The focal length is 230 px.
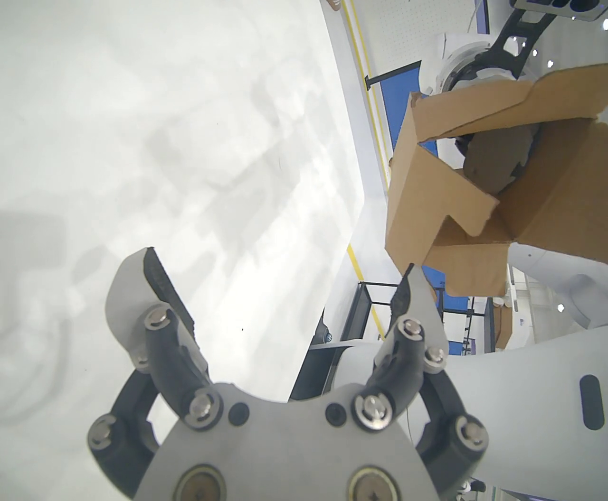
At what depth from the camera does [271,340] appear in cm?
34.0

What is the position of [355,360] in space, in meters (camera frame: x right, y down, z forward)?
(0.162, 0.268, 0.567)

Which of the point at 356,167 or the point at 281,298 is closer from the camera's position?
the point at 281,298

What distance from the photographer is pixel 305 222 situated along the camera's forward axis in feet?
1.35

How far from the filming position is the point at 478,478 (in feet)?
1.10

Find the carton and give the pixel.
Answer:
[475, 199]

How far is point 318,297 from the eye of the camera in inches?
18.36

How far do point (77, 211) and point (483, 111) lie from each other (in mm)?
248

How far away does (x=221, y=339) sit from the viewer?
260 millimetres

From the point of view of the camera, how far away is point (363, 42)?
2242mm

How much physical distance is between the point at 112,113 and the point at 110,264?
0.383ft

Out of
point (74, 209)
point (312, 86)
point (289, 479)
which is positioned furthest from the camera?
point (312, 86)

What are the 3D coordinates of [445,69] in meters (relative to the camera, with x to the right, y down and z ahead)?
(0.171, -0.205, 0.235)

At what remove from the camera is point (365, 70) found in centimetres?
234.8

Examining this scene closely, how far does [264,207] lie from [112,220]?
18.5 cm

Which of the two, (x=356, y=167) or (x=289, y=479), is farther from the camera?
(x=356, y=167)

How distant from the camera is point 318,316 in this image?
0.47m

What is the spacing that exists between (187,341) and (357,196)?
0.65 meters
